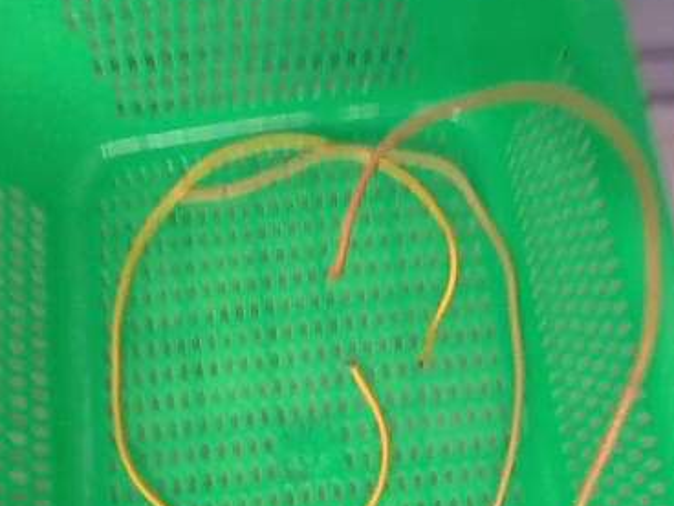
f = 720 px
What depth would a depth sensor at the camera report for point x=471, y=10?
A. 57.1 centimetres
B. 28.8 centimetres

B.

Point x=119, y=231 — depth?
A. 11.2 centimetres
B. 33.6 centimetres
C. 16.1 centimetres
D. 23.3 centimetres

B.

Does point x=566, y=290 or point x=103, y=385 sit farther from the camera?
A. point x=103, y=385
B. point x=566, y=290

A.

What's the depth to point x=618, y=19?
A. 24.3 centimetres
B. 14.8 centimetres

A.

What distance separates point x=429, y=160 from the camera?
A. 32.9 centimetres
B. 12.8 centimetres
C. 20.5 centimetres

A.

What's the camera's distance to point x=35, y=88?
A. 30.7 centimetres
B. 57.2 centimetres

A.

